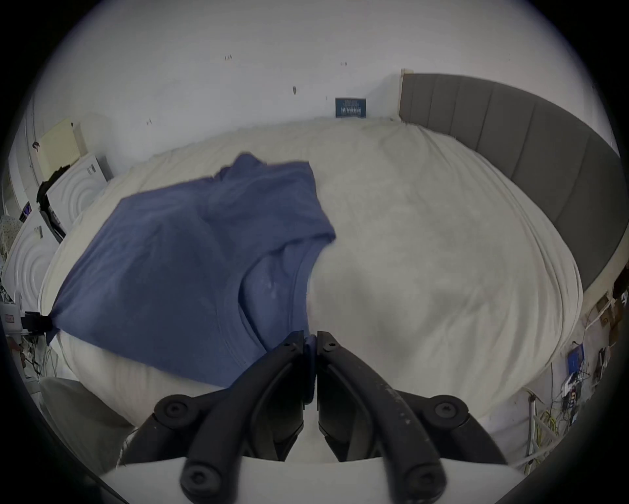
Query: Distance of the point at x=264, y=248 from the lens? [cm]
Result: Roughly 20.6 cm.
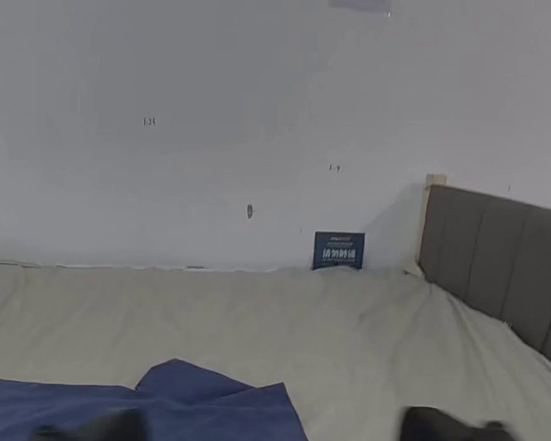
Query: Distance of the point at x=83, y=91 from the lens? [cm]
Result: Roughly 103.3 cm.
